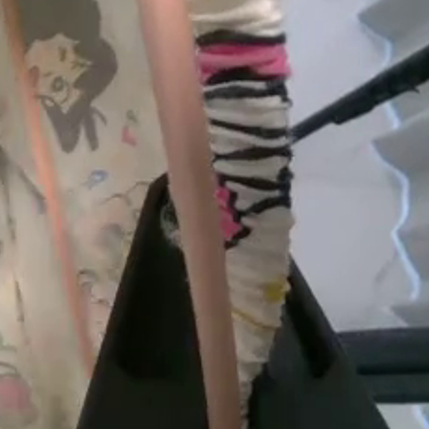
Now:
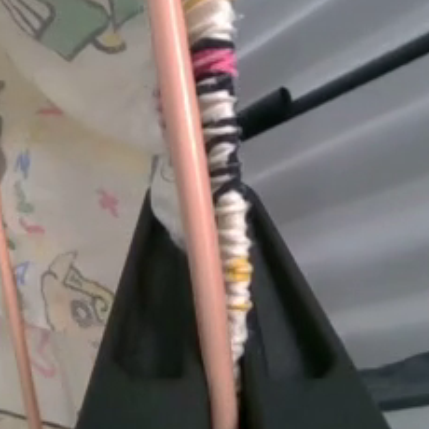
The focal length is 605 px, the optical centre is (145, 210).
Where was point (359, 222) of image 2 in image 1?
out of view
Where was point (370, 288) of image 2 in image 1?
out of view
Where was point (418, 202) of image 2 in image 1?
out of view
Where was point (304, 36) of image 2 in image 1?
out of view
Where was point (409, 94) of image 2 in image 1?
out of view
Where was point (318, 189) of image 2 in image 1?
out of view
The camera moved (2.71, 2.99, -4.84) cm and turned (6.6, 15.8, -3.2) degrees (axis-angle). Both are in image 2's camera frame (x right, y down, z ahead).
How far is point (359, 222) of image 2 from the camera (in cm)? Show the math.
Same point in image 1: out of view, so can't triangulate
Estimated depth ≈ 133.8 cm
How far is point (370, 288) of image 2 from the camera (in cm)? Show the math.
Same point in image 1: out of view, so can't triangulate
Estimated depth ≈ 129.2 cm
